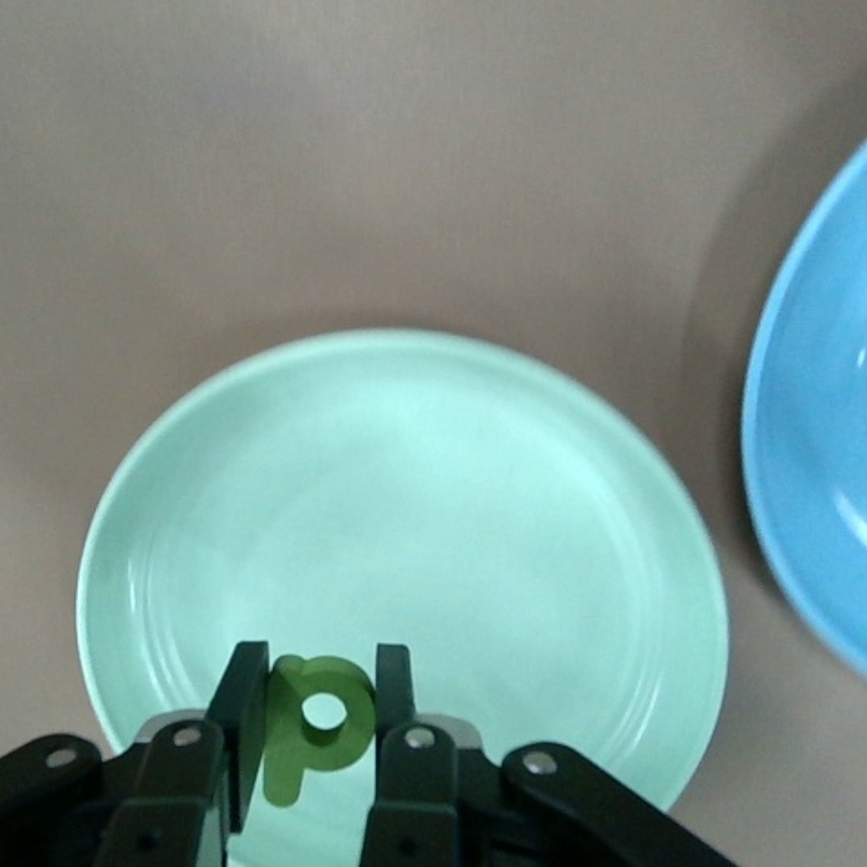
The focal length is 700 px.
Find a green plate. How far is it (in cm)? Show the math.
Location: (425, 492)
Endpoints: (95, 521), (722, 588)
Size in pixels = √((722 - 95)² + (588 - 521)²) = 631 px
True size ≈ 18.3 cm
Distance = focal length · true size / size in pixels = 700 · 18.3 / 631 = 20.3 cm
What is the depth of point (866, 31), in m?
0.18
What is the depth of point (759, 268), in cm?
20.0
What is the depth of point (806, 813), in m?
0.24
